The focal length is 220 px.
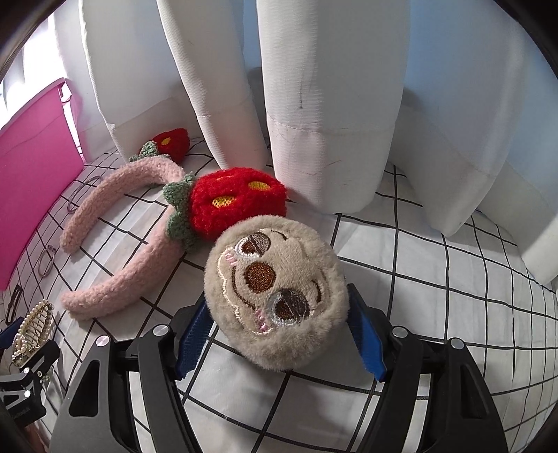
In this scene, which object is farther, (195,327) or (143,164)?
(143,164)

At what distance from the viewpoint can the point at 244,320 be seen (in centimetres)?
8.0

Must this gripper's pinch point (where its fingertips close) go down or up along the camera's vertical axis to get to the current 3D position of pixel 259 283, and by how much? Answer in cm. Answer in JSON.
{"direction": "up", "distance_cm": 1.8}

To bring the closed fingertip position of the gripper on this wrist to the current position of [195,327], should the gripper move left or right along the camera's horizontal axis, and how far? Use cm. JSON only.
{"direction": "left", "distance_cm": 3.7}

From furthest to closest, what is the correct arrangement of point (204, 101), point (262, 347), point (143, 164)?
point (143, 164)
point (204, 101)
point (262, 347)

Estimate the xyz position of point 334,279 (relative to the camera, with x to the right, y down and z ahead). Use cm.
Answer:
(2.3, 1.8, 8.9)

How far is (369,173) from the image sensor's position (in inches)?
5.21

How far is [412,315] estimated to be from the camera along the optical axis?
0.110 m

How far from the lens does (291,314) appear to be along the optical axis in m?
0.080

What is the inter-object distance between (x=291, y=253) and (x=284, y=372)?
0.064 metres

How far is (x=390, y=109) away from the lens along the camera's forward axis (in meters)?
0.100

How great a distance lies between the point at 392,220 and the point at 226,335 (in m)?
0.145

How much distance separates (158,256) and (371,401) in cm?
14.8

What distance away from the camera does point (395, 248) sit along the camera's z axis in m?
0.140

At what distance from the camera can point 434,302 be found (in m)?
0.113

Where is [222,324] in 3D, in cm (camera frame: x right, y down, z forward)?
(-2.4, 3.6, 8.2)

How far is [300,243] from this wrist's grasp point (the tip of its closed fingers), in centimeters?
4.7

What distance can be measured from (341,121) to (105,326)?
8.05 inches

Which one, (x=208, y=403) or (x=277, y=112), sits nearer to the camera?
(x=208, y=403)

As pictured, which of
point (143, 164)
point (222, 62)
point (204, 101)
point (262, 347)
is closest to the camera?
point (262, 347)

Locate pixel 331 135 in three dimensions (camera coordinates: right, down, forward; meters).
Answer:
(0.028, -0.057, 0.108)

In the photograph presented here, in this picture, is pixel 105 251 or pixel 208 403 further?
pixel 105 251

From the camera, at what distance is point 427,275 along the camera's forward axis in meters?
0.125

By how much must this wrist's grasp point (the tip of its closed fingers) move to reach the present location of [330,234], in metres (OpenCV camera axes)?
(0.034, -0.038, 0.020)

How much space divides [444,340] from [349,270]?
0.084m

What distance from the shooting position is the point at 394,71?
0.261 ft

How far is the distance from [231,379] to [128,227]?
0.155m
